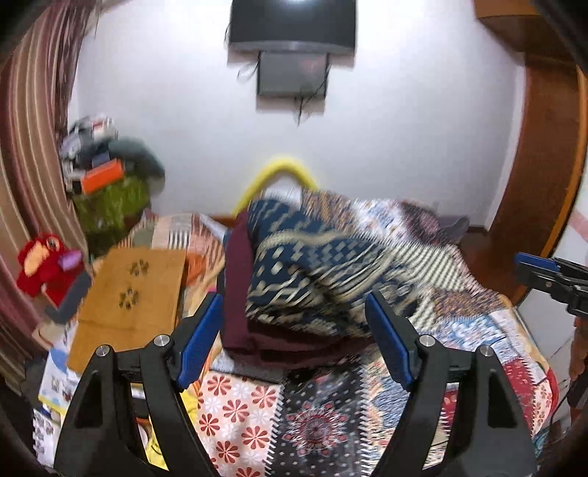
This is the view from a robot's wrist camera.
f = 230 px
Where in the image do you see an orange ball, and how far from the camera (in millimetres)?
not in the image

